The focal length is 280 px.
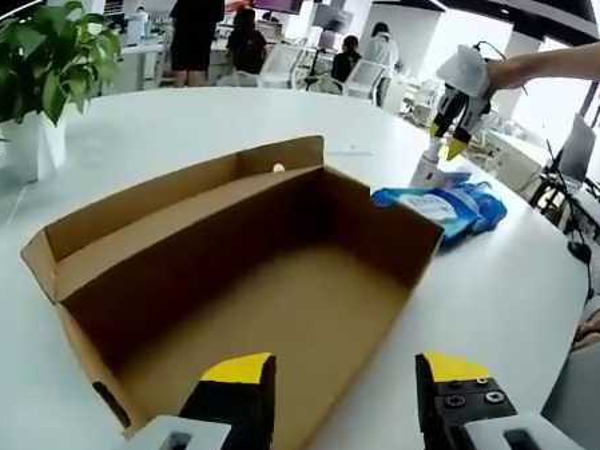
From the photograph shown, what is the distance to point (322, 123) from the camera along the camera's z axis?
75.2 centimetres

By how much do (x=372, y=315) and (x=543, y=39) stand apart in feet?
18.075

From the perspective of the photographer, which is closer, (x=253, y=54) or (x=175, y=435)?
(x=175, y=435)

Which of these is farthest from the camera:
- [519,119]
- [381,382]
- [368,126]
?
[519,119]

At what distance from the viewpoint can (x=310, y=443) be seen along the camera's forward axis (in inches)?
6.32

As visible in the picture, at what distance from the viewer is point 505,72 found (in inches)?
11.89

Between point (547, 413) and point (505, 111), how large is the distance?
5151 mm

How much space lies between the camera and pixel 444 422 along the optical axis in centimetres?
5.5

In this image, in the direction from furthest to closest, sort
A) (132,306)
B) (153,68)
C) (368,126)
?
1. (153,68)
2. (368,126)
3. (132,306)

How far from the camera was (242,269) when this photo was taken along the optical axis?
0.280 metres

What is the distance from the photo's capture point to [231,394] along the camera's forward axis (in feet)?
0.253

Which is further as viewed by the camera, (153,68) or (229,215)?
(153,68)

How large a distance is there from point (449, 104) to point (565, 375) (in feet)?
1.536

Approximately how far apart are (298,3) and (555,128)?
425.8 cm

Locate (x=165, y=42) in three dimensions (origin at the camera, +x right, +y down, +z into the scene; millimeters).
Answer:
(-1419, -1771, 2122)

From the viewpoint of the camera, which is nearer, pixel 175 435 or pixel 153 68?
pixel 175 435

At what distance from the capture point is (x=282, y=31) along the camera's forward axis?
3012 millimetres

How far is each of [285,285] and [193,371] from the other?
12.8cm

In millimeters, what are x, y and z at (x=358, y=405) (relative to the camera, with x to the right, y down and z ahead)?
(42, 146, 191)

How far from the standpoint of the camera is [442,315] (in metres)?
0.277

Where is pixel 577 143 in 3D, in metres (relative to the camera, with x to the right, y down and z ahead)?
(0.898, -0.290, 0.559)

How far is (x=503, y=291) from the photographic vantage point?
32.3 centimetres

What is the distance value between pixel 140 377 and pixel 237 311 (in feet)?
0.358
